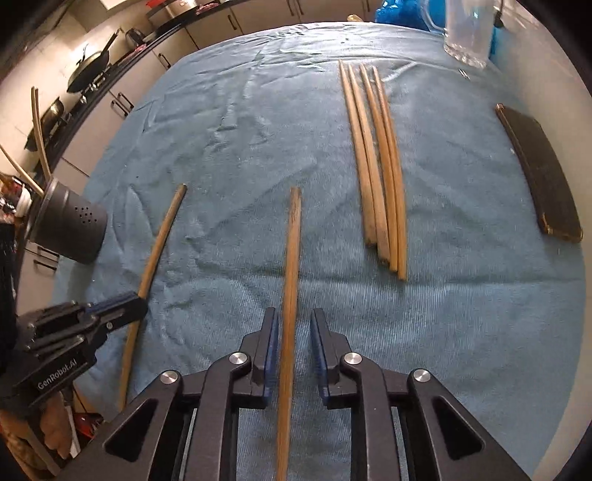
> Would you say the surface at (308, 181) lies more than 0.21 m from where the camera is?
no
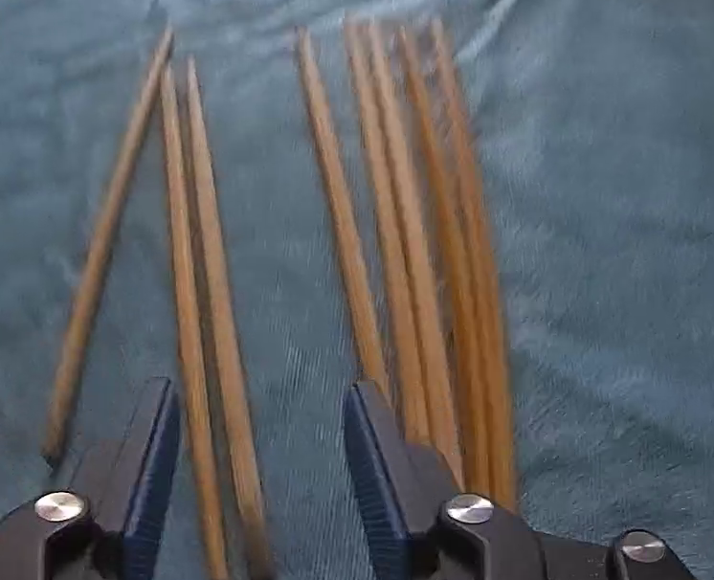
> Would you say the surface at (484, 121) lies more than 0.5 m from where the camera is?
no
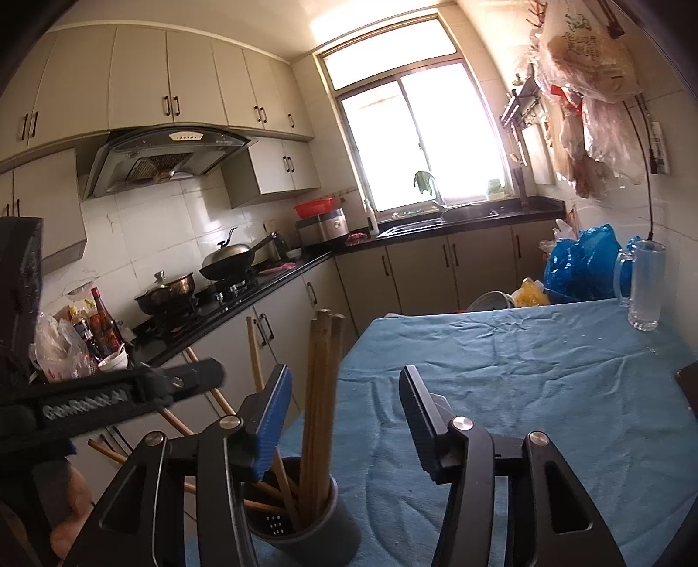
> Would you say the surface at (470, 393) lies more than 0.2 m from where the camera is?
yes
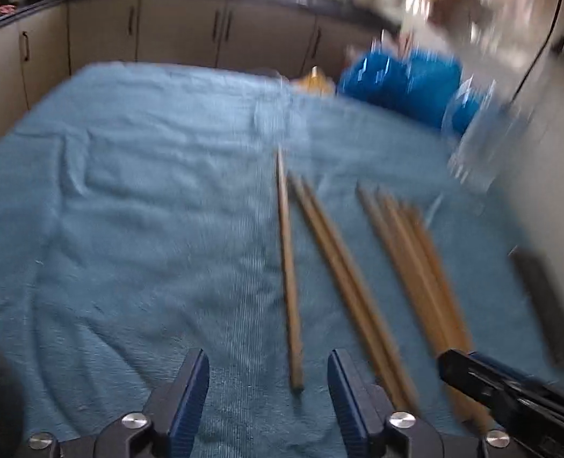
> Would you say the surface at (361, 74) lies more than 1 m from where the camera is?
no
